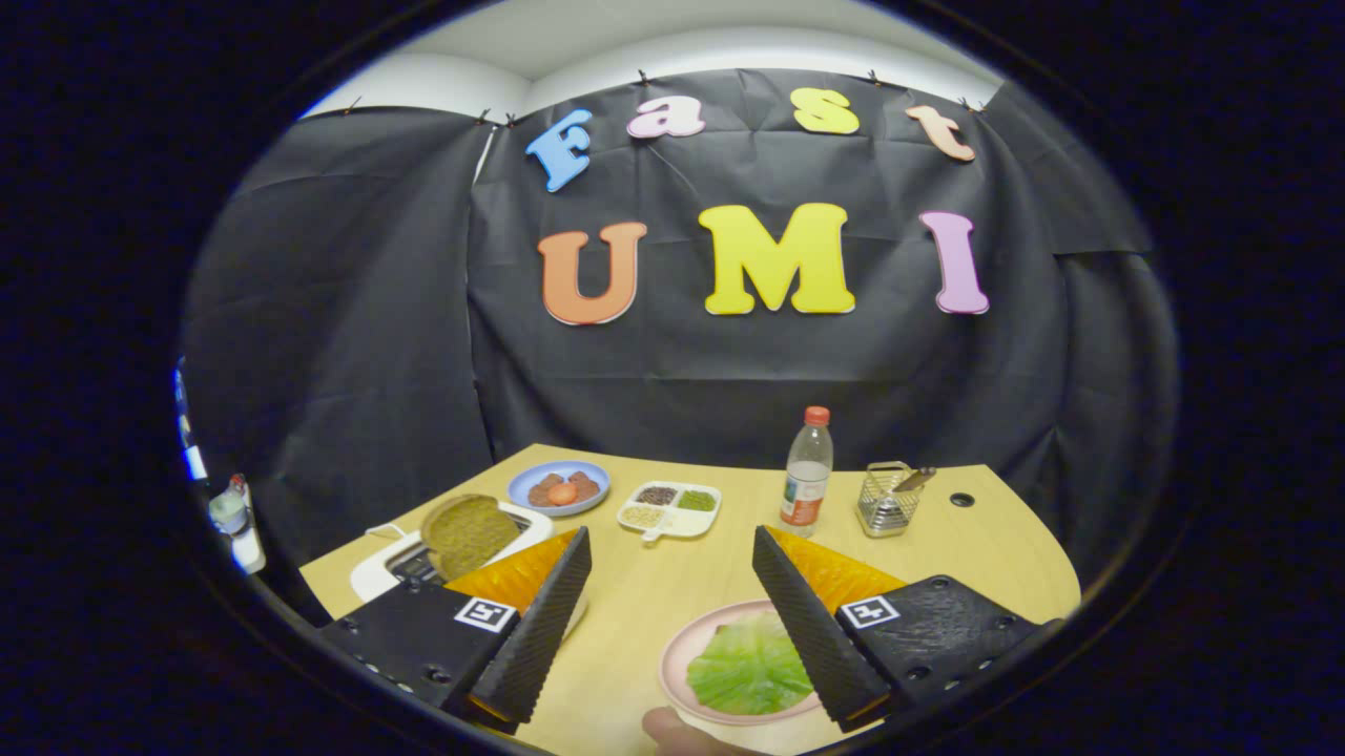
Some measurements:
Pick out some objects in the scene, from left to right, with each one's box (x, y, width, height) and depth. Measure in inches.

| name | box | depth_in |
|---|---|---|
| blue plate | [508, 461, 103, 57] | 23.1 |
| orange letter | [538, 222, 109, 104] | 34.9 |
| white divided dish | [617, 481, 105, 63] | 19.7 |
| yellow letter | [699, 203, 156, 112] | 28.0 |
| clear plastic bottle | [780, 406, 53, 132] | 16.4 |
| metal wire basket | [855, 461, 70, 77] | 16.2 |

